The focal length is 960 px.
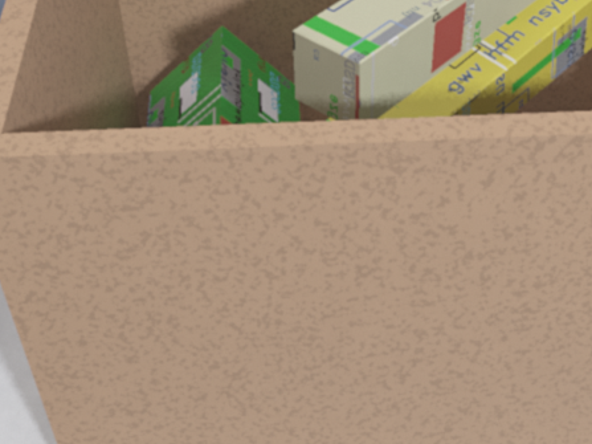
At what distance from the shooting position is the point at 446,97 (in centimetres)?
50.3

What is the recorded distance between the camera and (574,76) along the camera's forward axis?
0.666m

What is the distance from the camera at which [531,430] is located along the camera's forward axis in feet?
1.494

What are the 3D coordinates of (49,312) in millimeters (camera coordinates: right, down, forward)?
(-97, 35, 381)

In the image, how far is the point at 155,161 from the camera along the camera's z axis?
330mm

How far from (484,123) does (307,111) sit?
1.151 feet

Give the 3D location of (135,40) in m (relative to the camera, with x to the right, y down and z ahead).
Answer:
(-0.104, -0.118, 0.633)

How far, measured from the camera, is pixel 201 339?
1.304ft

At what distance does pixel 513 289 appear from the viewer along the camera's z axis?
0.384 metres

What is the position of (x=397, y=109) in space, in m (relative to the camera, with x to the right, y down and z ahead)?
(0.053, -0.059, 0.504)

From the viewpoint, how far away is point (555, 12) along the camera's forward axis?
0.525 meters

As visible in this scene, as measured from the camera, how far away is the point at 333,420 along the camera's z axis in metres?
0.442

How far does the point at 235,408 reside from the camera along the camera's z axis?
1.418 ft
